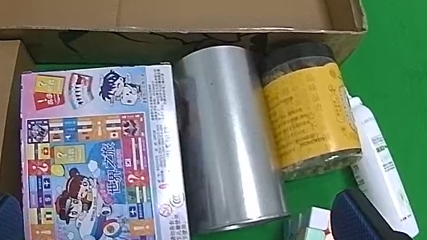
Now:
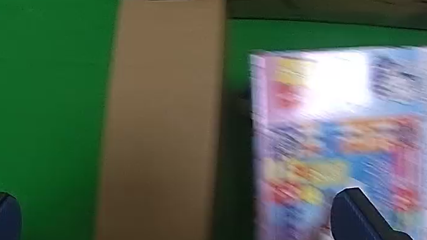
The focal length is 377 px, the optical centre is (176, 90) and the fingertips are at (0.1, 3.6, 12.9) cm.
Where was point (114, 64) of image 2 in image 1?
out of view
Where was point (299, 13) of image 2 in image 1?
[81, 56]
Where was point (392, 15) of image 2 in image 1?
[153, 52]
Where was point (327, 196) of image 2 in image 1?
[68, 171]
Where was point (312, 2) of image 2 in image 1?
[86, 45]
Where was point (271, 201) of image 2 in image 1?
[30, 175]
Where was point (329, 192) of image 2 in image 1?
[69, 168]
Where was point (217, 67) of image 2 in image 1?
[11, 91]
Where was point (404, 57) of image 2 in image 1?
[133, 73]
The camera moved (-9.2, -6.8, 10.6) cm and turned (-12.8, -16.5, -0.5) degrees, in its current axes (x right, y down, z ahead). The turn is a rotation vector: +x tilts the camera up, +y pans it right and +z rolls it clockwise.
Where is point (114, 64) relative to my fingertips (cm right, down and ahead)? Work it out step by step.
Same point in image 1: out of view, so can't triangulate
Depth by eye ≈ 29.4 cm
Right of the camera = (x − centre x) × depth ÷ focal length = (114 − 176) × 29.4 ÷ 377 = -4.8 cm
Down from the camera = (y − centre y) × depth ÷ focal length = (64 − 90) × 29.4 ÷ 377 = -2.0 cm
From the fingertips = (right, down, depth) − fingertips = (-4.8, -2.0, 29.4) − (0.1, 3.6, 12.9) = (-4.9, -5.6, 16.5) cm
Between the fingers? no
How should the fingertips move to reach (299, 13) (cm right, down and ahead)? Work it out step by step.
Same point in image 1: (81, 56)
Lens distortion: too large to triangulate
Depth by eye ≈ 30.8 cm
Right of the camera ≈ 10.6 cm
Down from the camera ≈ -6.6 cm
From the fingertips = (right, down, depth) − fingertips = (10.6, -6.6, 30.8) − (0.1, 3.6, 12.9) = (10.5, -10.2, 17.9) cm
Between the fingers? no
